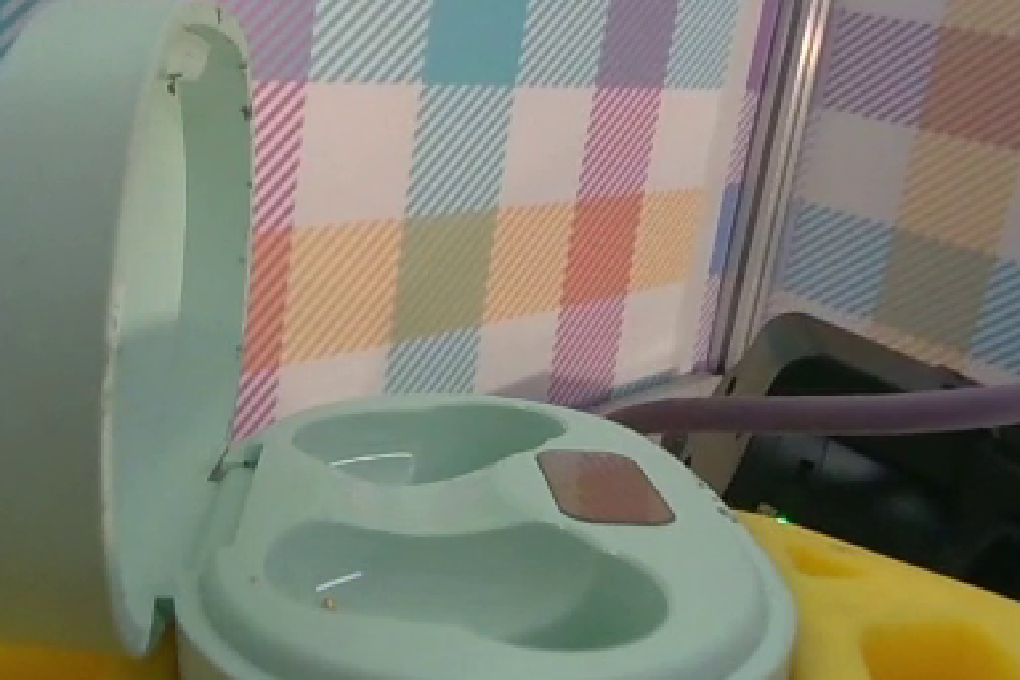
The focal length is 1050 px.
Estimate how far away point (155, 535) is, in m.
0.070
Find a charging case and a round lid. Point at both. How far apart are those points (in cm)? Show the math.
Charging case: pixel (604, 596), depth ≈ 6.6 cm
Round lid: pixel (96, 269), depth ≈ 5.4 cm
Difference across the image ≈ 3.5 cm
Depth difference = 6.6 − 5.4 = 1.2 cm
Straight-line distance = √(difference across the image² + depth difference²) = √(3.5² + 1.2²) = 3.7 cm
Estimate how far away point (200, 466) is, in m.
0.083
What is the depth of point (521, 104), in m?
0.737
